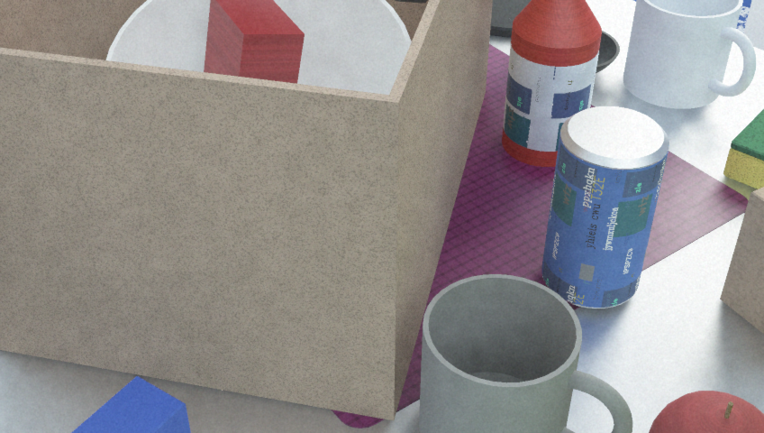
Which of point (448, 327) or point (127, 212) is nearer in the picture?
point (127, 212)

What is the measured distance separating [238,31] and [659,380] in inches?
13.31

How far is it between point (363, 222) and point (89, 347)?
0.714 ft

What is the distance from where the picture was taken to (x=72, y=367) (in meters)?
0.619

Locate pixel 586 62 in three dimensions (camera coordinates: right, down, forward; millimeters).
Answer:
(152, -114, 735)

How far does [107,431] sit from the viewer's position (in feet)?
1.686

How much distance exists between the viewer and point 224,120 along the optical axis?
0.477m

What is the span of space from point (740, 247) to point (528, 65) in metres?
0.207

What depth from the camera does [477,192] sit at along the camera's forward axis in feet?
2.494

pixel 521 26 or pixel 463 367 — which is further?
pixel 521 26

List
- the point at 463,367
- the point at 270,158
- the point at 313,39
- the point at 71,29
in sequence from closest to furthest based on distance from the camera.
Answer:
1. the point at 270,158
2. the point at 463,367
3. the point at 71,29
4. the point at 313,39

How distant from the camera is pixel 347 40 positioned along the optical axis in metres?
0.690

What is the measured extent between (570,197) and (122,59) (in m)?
0.301

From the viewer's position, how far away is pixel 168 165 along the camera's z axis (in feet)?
1.648

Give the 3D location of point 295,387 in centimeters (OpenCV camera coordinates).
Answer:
(-5.1, 10.1, 58.7)

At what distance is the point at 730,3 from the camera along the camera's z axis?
0.850 meters

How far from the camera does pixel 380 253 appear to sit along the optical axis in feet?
1.663
